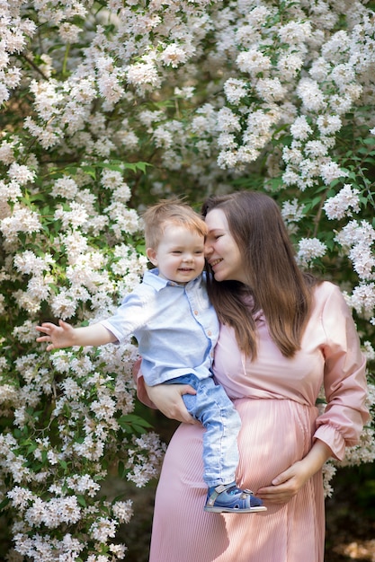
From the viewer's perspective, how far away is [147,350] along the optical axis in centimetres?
268

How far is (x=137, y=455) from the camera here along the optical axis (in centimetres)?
319

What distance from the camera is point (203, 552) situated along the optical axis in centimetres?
247

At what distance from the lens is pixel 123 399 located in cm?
313

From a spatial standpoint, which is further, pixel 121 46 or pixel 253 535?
pixel 121 46

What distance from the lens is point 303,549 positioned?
2.58 m

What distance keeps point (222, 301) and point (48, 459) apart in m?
1.08

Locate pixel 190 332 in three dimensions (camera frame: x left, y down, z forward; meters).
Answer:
(-0.01, 0.19, 2.64)

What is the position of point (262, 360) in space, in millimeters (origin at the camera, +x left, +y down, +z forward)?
(-274, 292, 2590)

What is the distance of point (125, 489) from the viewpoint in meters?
5.52

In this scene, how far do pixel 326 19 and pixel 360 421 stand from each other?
2.45 meters

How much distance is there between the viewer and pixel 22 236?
10.8 feet

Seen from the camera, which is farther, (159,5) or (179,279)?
(159,5)

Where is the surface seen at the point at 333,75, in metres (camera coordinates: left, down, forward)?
(-0.75, -1.06, 3.63)

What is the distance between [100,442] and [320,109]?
6.59ft

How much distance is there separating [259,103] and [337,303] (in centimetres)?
152

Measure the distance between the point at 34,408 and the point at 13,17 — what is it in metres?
1.97

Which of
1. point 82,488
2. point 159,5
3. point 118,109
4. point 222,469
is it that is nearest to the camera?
point 222,469

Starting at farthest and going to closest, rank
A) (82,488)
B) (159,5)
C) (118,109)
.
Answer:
(118,109) → (159,5) → (82,488)

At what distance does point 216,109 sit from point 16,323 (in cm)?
188

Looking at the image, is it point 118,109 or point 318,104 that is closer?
point 318,104

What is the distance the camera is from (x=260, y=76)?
3.76m

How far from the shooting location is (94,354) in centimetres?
313
